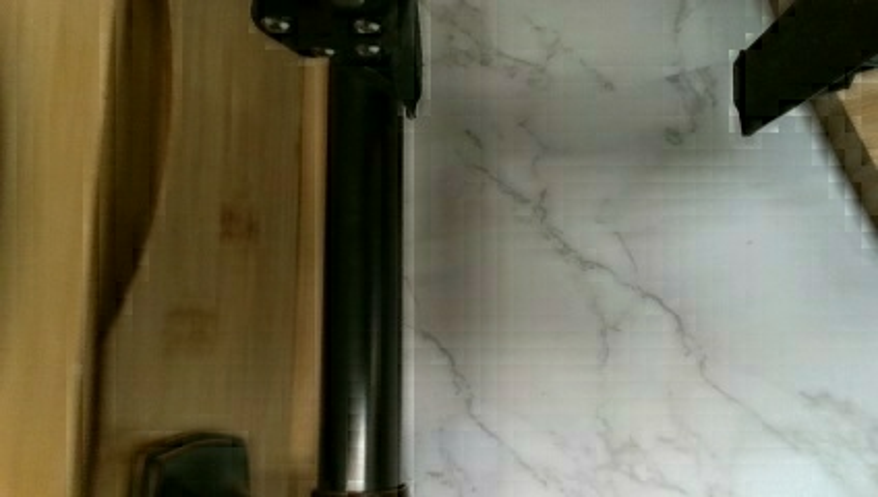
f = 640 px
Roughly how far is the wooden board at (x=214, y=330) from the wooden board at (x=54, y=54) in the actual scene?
0.083m
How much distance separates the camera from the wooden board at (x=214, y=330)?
0.187m
